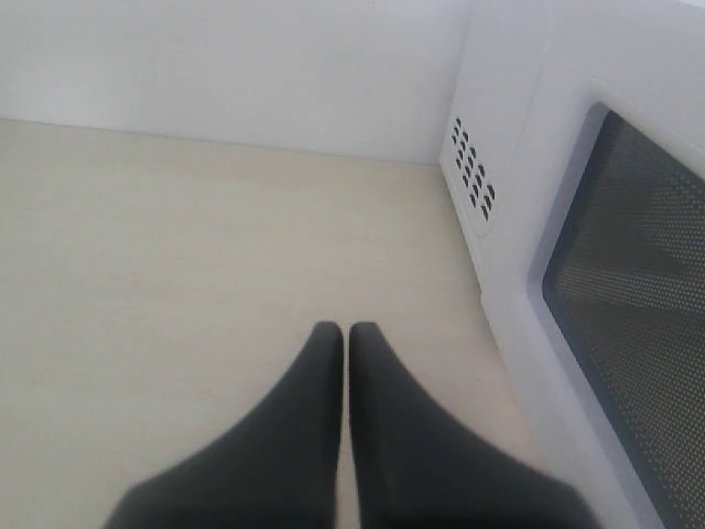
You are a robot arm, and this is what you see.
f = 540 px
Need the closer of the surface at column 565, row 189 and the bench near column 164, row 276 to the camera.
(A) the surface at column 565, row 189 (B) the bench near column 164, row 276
(A)
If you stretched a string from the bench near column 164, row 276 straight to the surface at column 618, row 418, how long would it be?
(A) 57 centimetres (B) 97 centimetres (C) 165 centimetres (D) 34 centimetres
(D)
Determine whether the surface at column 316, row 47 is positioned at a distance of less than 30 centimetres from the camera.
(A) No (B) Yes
(A)
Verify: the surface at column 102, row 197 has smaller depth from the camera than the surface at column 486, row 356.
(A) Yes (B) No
(B)
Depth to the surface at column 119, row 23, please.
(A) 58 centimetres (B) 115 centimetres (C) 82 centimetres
(A)
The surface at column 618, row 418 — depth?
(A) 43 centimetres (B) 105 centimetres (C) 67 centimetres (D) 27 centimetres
(D)
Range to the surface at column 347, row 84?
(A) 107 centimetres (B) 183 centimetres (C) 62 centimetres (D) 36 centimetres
(C)
